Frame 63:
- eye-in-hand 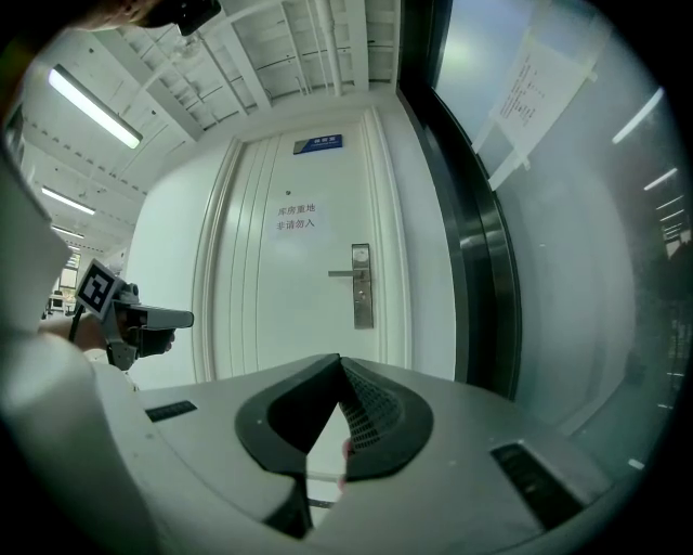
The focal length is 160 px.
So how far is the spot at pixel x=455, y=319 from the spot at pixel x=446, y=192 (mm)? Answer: Roughly 522 millimeters.
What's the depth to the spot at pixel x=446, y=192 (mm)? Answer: Roughly 576 millimeters.
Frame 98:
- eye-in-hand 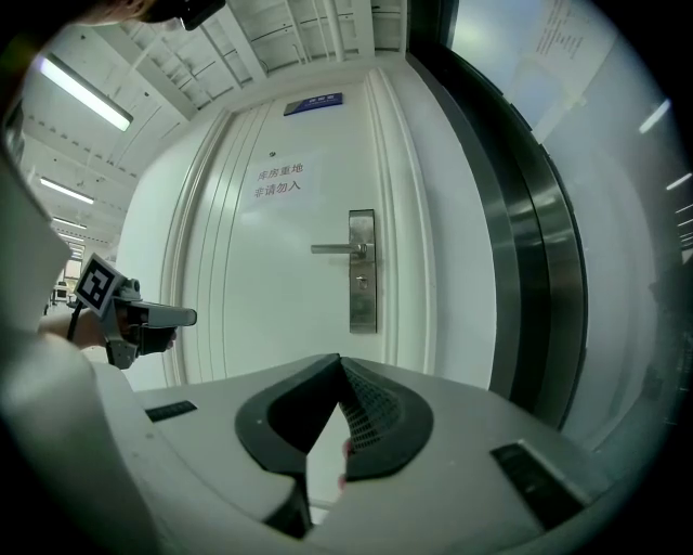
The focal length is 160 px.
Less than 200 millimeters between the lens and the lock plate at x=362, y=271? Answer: No.
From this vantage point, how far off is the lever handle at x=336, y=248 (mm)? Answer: Roughly 383 millimeters.
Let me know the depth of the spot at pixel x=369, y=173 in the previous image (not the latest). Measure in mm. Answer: Roughly 705 millimeters.
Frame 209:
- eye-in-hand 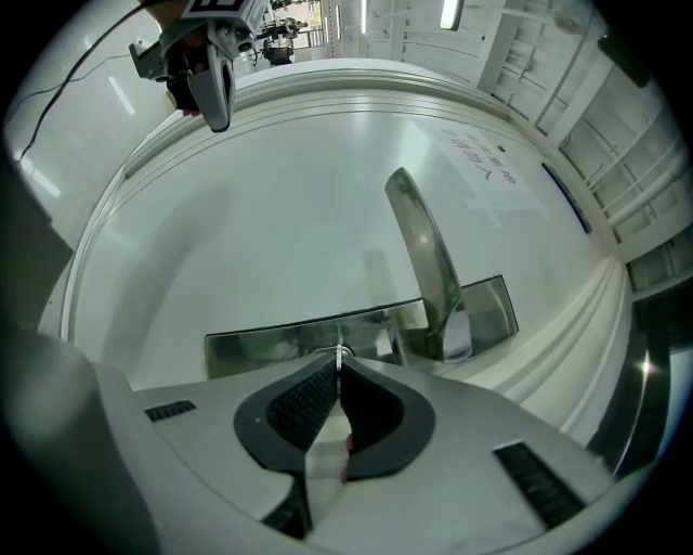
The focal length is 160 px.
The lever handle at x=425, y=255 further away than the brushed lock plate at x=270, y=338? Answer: No.
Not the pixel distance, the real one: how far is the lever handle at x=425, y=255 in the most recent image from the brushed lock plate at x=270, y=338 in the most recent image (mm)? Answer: Roughly 144 millimeters.
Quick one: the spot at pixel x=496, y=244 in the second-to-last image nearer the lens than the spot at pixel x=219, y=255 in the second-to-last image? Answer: Yes.
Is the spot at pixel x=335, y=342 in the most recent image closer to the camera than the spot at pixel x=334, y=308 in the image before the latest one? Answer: Yes.
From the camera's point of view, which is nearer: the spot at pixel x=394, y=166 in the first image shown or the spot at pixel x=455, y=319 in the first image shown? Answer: The spot at pixel x=455, y=319 in the first image shown.
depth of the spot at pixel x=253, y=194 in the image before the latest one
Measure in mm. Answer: Roughly 526 millimeters.
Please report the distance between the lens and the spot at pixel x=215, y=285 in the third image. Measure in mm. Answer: Roughly 155 millimeters.
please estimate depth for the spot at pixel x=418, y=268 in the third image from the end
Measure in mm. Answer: Roughly 602 millimeters.
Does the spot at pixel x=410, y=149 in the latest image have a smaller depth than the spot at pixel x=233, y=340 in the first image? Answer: Yes.
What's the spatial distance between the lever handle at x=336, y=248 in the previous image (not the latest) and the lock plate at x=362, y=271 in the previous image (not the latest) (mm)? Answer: Roughly 96 millimeters.
